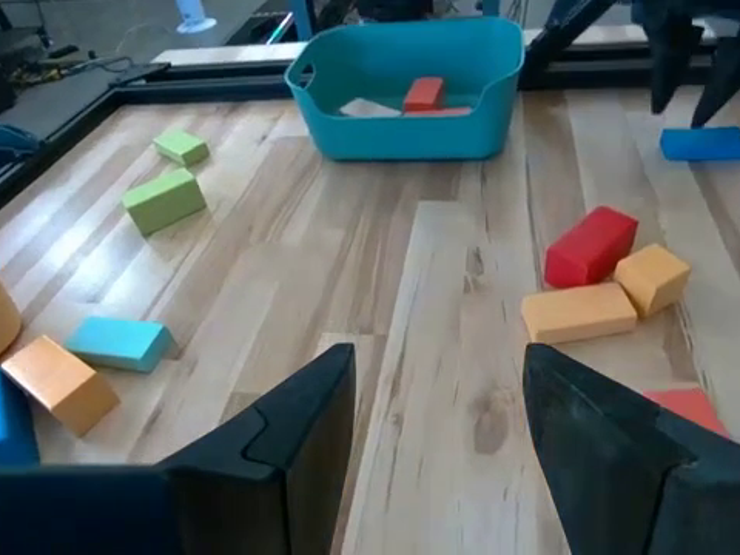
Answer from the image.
Drawing a vertical divider line midway between the tan block seen at column 62, row 383 and the red block seen at column 586, row 253, which side of it is the red block seen at column 586, row 253 on, left or right?
Answer: Right
If the photo were rotated 180 degrees, which side of the tan block seen at column 62, row 383 would the red block seen at column 586, row 253 be on, right or left?
Answer: Left
If your eyes travel up the frame, which of the tan block seen at column 62, row 383 or the red block seen at column 586, row 253 is the final one they meet?
Answer: The red block
